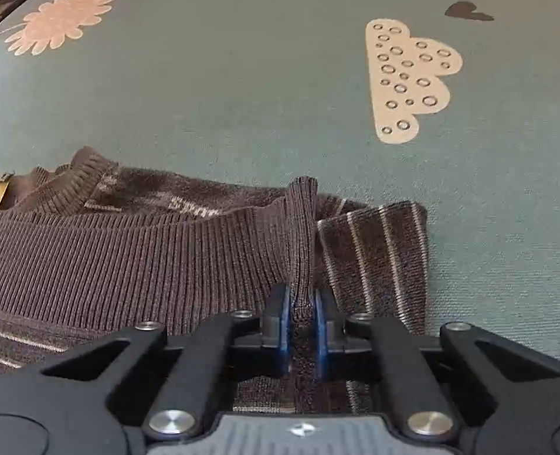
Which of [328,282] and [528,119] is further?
[528,119]

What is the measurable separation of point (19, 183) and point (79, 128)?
0.217 feet

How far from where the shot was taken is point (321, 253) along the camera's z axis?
0.617 ft

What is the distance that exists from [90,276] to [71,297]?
0.049ft

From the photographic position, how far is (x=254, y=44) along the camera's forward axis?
0.324 metres

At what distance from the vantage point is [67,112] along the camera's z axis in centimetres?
31.6

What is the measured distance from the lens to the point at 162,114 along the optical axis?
292 mm

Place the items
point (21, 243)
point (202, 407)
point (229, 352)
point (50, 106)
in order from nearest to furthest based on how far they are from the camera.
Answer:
1. point (202, 407)
2. point (229, 352)
3. point (21, 243)
4. point (50, 106)

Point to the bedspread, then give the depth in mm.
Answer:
[553,144], 231 mm

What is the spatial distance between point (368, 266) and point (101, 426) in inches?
5.81

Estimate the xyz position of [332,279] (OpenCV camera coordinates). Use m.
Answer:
(0.022, 0.022, 0.183)

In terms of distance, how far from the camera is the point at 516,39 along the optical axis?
291mm

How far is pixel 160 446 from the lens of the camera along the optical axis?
5.5cm

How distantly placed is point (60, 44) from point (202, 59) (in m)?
0.191

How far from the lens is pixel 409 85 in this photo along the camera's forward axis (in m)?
0.272

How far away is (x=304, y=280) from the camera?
6.80 inches

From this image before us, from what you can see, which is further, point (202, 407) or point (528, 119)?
point (528, 119)

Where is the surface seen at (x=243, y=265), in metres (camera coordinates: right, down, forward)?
(-0.016, 0.017, 0.193)
